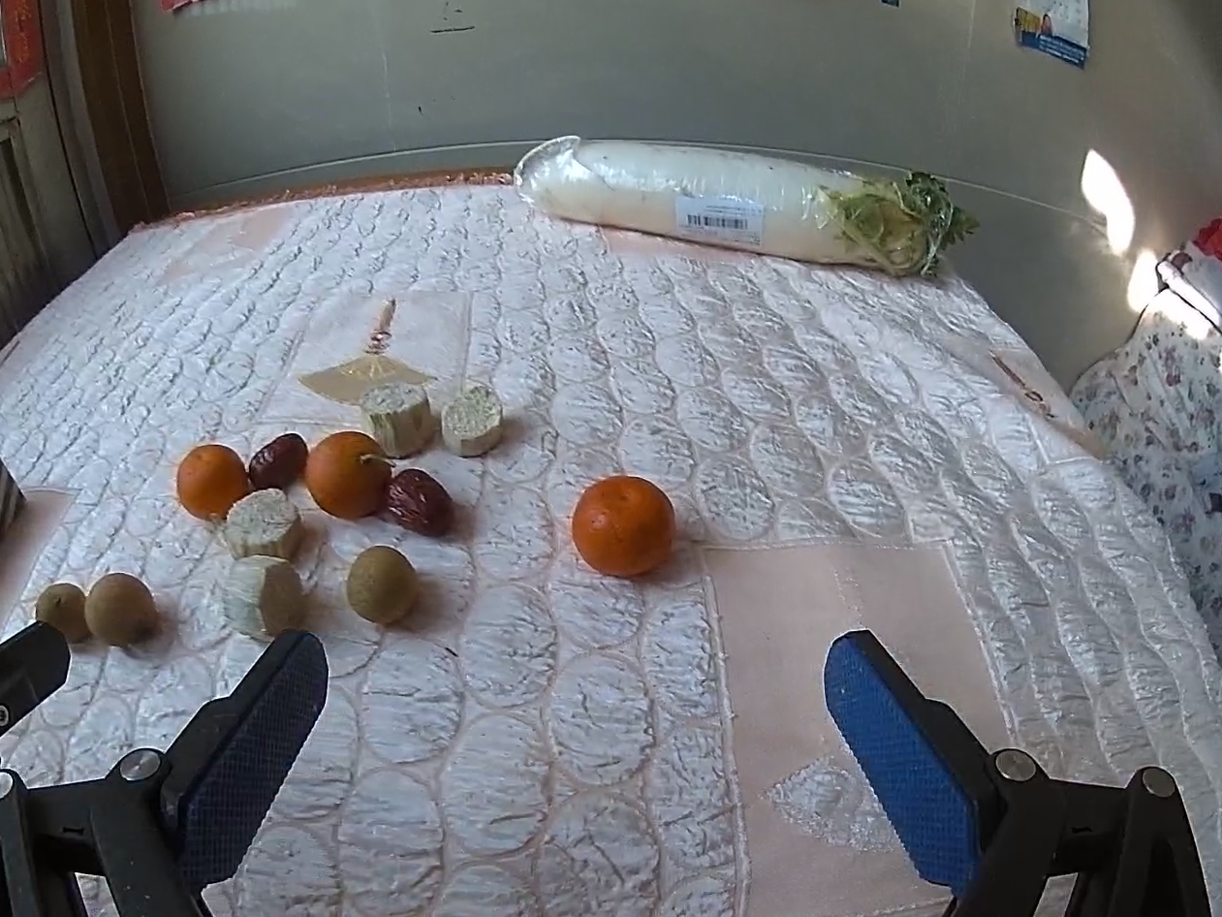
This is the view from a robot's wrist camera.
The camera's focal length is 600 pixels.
Shove the orange near (622, 521) toward the wrinkled red date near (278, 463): does it go left or right in this picture? Return JSON.
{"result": "left"}
If the robot grabbed the wrinkled red date when it meant to grab the orange near (622, 521), did it err to the right or left? Return JSON.
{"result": "left"}
